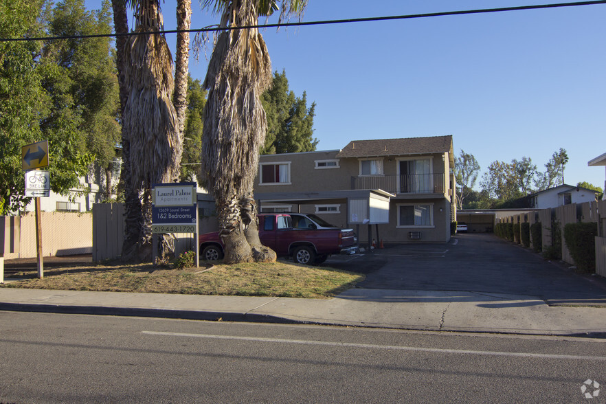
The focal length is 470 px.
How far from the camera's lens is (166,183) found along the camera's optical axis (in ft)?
41.3

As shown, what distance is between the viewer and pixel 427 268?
14289 mm

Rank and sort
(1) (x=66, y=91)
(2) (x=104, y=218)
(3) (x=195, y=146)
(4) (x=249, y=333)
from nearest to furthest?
1. (4) (x=249, y=333)
2. (2) (x=104, y=218)
3. (1) (x=66, y=91)
4. (3) (x=195, y=146)

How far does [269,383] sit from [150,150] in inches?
393

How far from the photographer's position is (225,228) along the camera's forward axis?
41.7ft

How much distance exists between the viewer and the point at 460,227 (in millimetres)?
55062

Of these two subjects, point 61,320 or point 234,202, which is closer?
point 61,320

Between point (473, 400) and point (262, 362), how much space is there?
2393mm

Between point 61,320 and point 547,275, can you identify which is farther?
point 547,275

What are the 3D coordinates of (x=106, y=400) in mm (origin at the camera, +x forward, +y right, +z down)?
(4395, -1822, 1841)

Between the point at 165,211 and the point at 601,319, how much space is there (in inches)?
392

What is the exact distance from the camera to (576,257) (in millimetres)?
12648

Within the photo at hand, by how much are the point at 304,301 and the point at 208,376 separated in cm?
415

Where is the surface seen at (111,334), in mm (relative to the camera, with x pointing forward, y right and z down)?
(7066, -2858, 1976)

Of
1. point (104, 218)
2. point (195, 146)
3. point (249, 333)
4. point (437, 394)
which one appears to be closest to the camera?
point (437, 394)

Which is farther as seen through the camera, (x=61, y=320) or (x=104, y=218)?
(x=104, y=218)

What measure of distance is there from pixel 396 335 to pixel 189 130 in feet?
96.6

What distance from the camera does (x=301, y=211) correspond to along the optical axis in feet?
99.4

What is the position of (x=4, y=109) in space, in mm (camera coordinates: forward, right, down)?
(15930, -10053, -3112)

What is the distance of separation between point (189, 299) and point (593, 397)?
7.16 m

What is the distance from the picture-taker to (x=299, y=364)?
5.48 m

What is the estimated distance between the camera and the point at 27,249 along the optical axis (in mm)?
20109

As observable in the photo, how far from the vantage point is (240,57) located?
12359 mm
